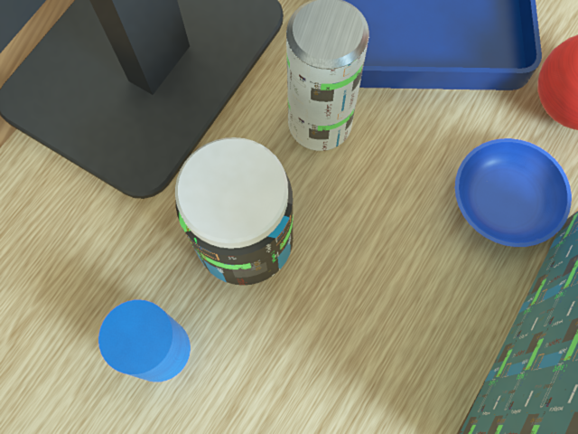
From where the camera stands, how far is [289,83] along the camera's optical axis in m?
0.450

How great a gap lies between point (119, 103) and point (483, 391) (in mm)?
363

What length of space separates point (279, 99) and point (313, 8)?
137 millimetres

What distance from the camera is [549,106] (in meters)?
0.497

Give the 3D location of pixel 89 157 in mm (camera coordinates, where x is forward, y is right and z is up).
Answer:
(511, -161, 48)

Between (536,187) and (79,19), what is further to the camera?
(79,19)

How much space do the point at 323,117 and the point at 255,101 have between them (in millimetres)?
97

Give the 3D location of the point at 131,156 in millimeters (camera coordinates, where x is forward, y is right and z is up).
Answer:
(511, -127, 49)

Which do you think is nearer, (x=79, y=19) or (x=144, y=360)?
(x=144, y=360)

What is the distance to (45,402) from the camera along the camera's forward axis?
462 millimetres

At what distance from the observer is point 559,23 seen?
55.9cm

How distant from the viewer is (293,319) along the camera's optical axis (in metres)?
0.479

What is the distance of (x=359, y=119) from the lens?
1.742 feet

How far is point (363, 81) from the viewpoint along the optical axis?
531 millimetres

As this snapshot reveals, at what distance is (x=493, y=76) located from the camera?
1.698ft

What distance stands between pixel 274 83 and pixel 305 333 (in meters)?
0.214
